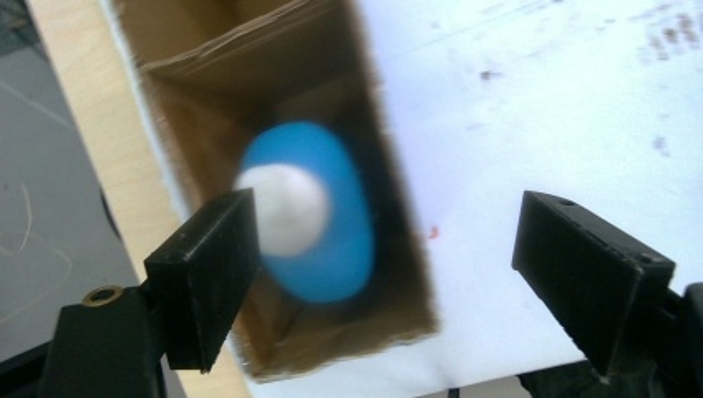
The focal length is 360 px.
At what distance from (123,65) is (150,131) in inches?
2.70

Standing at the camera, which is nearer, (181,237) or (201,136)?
(181,237)

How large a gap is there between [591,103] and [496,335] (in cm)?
20.9

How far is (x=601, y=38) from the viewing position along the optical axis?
0.904ft

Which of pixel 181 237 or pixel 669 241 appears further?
pixel 669 241

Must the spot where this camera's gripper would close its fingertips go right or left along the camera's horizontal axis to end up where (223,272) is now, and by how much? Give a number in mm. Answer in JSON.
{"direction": "left", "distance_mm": 39}

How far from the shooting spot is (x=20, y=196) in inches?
44.82

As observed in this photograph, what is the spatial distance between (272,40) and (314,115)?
147 millimetres

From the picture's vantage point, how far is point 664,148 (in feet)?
0.92

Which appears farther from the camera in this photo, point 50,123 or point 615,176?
point 50,123

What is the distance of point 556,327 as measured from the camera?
0.31m

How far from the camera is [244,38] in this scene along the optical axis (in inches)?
5.94

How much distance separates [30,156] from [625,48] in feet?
4.85

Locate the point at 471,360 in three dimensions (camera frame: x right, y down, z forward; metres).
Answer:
(0.108, 0.145, 0.322)

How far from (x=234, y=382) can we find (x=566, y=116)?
15.51 inches

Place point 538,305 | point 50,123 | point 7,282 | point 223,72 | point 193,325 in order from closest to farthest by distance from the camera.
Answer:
point 193,325 → point 223,72 → point 538,305 → point 50,123 → point 7,282

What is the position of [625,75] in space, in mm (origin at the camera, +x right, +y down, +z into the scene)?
(212, -96, 277)

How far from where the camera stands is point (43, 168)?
1.12 m

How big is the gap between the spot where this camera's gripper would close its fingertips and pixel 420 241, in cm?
20.9

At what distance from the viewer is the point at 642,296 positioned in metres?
0.06

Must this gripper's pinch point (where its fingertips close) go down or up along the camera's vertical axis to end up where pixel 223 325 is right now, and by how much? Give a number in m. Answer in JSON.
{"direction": "down", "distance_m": 0.021}

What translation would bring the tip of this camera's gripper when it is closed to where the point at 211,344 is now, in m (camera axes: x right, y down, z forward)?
(-0.040, 0.024, -0.037)

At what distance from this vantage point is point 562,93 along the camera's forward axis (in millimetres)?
285

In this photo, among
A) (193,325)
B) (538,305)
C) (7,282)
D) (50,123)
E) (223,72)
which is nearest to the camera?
(193,325)

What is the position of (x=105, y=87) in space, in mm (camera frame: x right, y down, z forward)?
(-246, -112, 356)

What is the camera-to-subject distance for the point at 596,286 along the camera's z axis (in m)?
0.07

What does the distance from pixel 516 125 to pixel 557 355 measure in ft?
0.67
